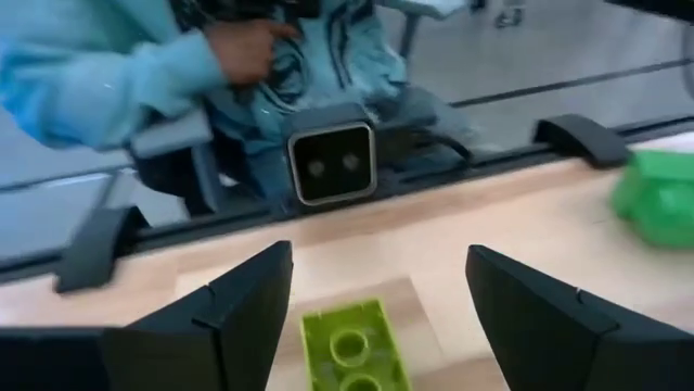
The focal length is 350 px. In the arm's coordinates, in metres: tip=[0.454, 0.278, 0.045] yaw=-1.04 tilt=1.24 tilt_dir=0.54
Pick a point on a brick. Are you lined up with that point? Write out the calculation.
Brick: pixel (349, 350)
Going straight down, the gripper lands at: (379, 315)
Offset right in the picture ≈ -0.011 m
Offset up in the picture ≈ -0.010 m
Picture right, in the arm's axes = (cos(yaw), sin(yaw)) = (cos(-1.04), sin(-1.04)) = (0.506, -0.862)
Picture up, in the arm's axes = (-sin(yaw), cos(yaw)) = (0.862, 0.506)
Move = offset right · picture right + offset up · picture up = -0.011 · (0.506, -0.862) + (-0.010) · (0.862, 0.506) = (-0.014, 0.004) m
Goal = tip + move = (0.454, 0.278) + (-0.014, 0.004) = (0.440, 0.282) m
Distance to move = √((-0.014)² + 0.004²) = 0.015 m
Lined up (within 0.02 m)? 0.015 < 0.02, so yes
